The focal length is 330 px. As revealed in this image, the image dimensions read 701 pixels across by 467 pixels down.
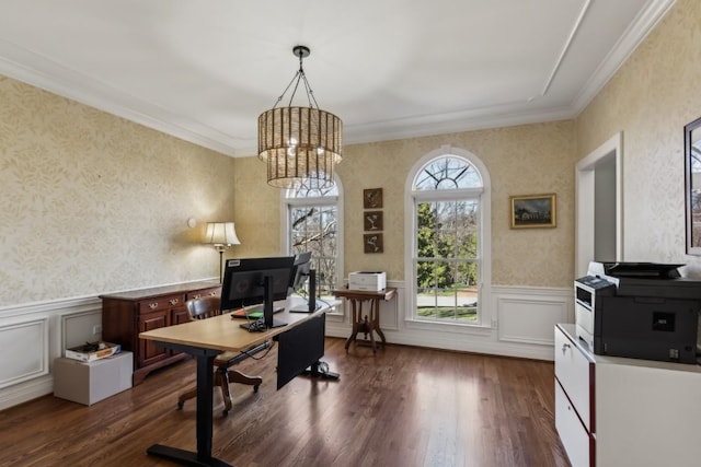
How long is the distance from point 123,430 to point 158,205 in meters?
2.43

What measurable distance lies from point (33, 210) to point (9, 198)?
0.18 metres

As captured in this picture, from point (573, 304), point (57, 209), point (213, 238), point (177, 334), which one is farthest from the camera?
point (213, 238)

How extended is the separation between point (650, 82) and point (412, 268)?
2.81 metres

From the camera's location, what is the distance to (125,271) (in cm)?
357

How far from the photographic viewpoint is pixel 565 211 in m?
3.69

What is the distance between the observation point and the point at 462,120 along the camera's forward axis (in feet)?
13.0

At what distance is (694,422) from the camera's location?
4.64 ft

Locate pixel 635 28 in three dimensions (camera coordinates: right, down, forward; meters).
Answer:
(1.92, -1.38, 2.23)

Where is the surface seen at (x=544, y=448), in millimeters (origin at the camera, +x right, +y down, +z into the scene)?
(1271, 1411, 2168)

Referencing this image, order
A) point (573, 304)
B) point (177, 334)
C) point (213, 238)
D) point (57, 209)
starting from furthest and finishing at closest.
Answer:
point (213, 238)
point (573, 304)
point (57, 209)
point (177, 334)

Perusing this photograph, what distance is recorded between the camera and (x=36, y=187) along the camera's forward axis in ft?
9.34

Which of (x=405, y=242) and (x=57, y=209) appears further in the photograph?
(x=405, y=242)

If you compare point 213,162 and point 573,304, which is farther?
point 213,162

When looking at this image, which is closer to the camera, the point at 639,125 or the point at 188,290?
the point at 639,125

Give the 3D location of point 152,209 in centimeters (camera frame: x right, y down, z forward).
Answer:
(-231, -28, 388)

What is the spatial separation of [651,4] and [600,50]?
1.84ft

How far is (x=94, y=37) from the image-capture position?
2.43 metres

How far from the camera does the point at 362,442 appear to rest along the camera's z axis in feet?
7.37

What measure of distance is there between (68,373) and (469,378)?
361 cm

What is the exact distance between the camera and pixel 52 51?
2.60m

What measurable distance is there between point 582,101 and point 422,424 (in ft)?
11.2

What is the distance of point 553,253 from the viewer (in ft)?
12.3
